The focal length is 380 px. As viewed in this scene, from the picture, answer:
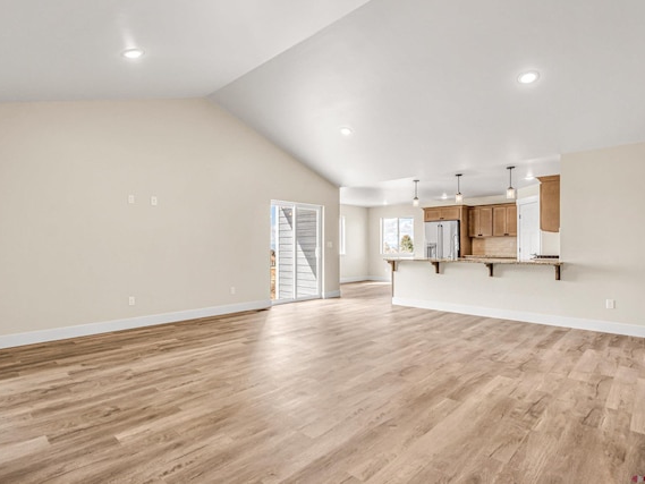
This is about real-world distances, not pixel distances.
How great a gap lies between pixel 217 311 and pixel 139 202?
2023 millimetres

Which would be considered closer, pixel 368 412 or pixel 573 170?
pixel 368 412

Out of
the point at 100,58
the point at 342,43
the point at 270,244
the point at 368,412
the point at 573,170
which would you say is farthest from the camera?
the point at 270,244

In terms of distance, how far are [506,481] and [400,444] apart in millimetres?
539

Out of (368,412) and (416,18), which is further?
(416,18)

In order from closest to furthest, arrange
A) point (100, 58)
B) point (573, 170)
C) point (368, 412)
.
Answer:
point (368, 412)
point (100, 58)
point (573, 170)

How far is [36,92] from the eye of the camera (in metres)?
3.85

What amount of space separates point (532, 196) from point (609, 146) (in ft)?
11.4

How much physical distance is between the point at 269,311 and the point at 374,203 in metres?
6.04

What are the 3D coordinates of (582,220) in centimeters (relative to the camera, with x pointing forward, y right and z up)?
(520, 347, 29)

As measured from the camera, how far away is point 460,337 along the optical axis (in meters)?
4.70

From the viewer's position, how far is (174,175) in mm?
5550

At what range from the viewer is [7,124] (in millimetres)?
4112

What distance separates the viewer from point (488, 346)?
4.29m

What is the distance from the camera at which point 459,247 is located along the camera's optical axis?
33.3 ft

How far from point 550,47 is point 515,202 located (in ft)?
21.2

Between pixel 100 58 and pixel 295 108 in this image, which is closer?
pixel 100 58

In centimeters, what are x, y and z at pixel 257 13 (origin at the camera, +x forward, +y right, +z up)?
(307, -53, 186)

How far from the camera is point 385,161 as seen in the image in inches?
256

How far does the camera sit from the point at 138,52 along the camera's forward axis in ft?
10.7

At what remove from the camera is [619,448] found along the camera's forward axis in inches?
84.9

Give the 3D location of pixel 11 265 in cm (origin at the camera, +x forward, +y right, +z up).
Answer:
(415, -348, -27)

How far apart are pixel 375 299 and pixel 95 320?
16.6ft
